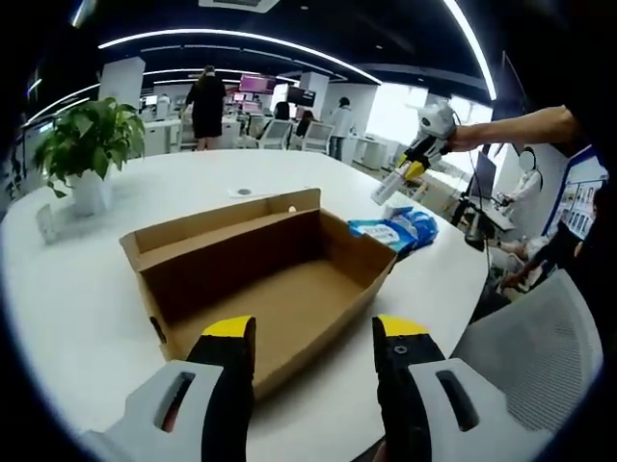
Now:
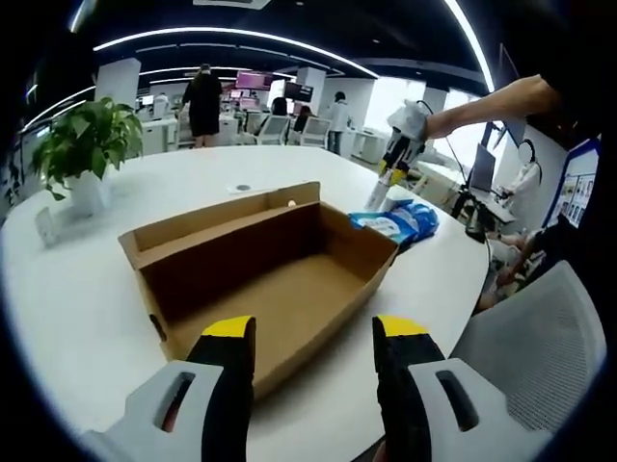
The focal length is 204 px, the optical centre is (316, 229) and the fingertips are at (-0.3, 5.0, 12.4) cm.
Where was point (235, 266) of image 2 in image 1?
[235, 269]
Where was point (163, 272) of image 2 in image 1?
[164, 275]
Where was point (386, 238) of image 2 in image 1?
[384, 246]
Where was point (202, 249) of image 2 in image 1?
[204, 253]
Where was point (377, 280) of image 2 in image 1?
[375, 287]
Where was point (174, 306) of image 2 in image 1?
[175, 308]
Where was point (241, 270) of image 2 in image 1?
[241, 274]
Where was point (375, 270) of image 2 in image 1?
[373, 278]
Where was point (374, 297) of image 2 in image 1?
[372, 304]
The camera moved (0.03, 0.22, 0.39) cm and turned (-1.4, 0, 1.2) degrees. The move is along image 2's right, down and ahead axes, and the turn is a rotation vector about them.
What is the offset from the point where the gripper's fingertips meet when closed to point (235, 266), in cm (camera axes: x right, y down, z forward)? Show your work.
Match in image 1: (235, 269)
Lens distortion: small
Without the rotation = (235, 269) rotated by (1.4, 0, -1.2) degrees = (236, 266)
Shift in x = 236 − 235 = 1 px, too small to triangulate
Depth by eye ≈ 25.8 cm
Right of the camera ≈ -10.9 cm
Down from the camera ≈ 5.0 cm
From the fingertips = (right, down, depth) − fingertips = (-10.9, 5.0, 25.8) − (-0.3, 5.0, 12.4) = (-10.6, 0.0, 13.4) cm
Between the fingers? no
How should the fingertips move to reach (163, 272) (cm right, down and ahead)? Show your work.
Match in image 1: (164, 275)
Lens distortion: too large to triangulate
Depth by eye ≈ 17.5 cm
Right of the camera ≈ -16.9 cm
Down from the camera ≈ 4.8 cm
From the fingertips = (right, down, depth) − fingertips = (-16.9, 4.8, 17.5) − (-0.3, 5.0, 12.4) = (-16.6, -0.2, 5.1) cm
Between the fingers? no
